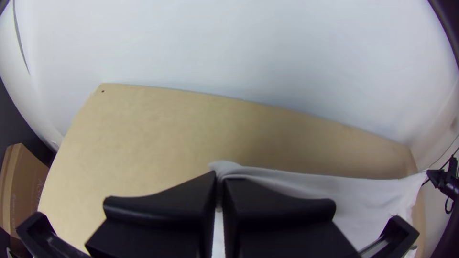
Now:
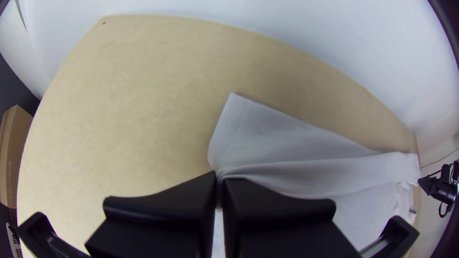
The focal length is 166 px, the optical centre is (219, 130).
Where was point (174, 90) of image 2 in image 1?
[166, 163]
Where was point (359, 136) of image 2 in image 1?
[338, 176]
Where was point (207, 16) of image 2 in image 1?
[192, 85]
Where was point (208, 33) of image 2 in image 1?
[192, 105]
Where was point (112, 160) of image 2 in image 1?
hidden
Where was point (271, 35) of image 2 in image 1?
[250, 96]
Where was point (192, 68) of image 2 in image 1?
[180, 143]
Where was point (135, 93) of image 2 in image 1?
[135, 166]
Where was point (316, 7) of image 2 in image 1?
[288, 63]
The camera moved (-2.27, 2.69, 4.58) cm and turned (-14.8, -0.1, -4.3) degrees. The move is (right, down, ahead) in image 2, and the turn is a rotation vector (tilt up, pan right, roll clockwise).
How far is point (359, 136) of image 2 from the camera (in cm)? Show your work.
In image 1: (338, 176)
Lens distortion: too large to triangulate
Depth ≈ 19.9 cm
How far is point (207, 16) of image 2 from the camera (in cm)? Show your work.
In image 1: (192, 85)
Lens distortion: too large to triangulate
Depth ≈ 23.0 cm
